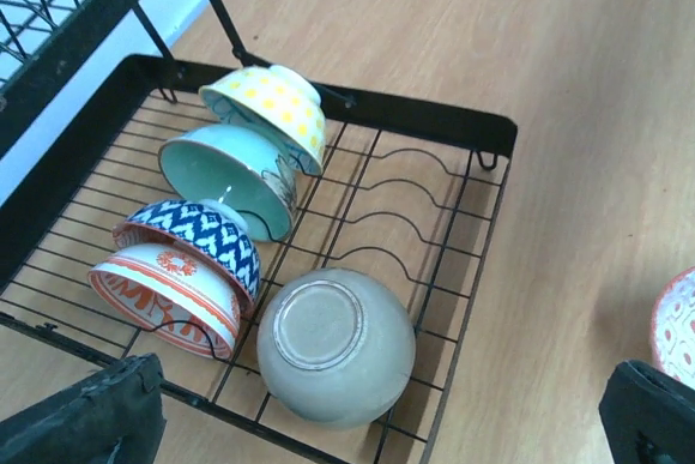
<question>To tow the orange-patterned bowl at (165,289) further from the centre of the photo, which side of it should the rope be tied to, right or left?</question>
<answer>left</answer>
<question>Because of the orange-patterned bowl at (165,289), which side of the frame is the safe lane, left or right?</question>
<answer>right</answer>
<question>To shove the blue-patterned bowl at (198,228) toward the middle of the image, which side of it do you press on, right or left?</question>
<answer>left</answer>
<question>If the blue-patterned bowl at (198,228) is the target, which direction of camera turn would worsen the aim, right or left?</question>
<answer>right</answer>
